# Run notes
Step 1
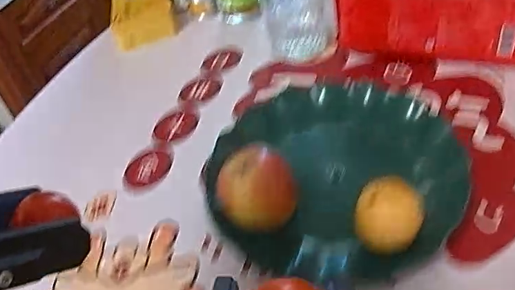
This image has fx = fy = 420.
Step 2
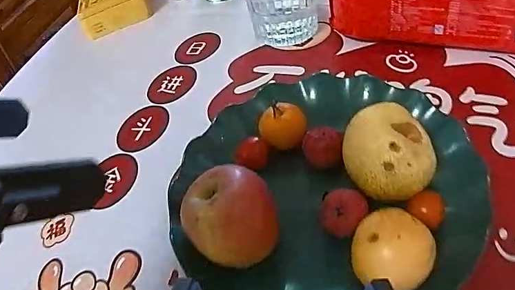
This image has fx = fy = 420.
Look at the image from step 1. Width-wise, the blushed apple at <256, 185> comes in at 2.6in.
